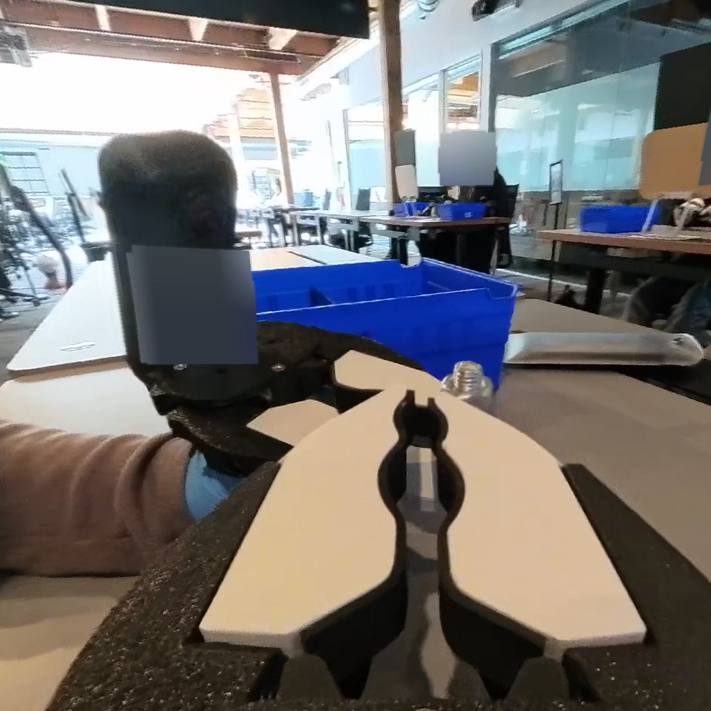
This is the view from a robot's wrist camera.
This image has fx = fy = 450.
**Question:** Which is closer to where the photo was taken from, the nut at x=465, y=383 or the point at x=388, y=322?
**Answer:** the nut at x=465, y=383

**Question:** If you stretched a string from the nut at x=465, y=383 straight to the point at x=153, y=539, how long would it be? Round it.
**Answer:** approximately 19 cm

**Question:** At what distance from the camera does the point at x=153, y=539 appear? Round it.
**Answer:** approximately 23 cm

**Question:** In this picture, how far from the camera is the point at x=497, y=535? Round it.
**Answer:** approximately 7 cm

**Question:** what is distance of the point at x=621, y=289 to the camera
Round it.
**Answer:** approximately 263 cm

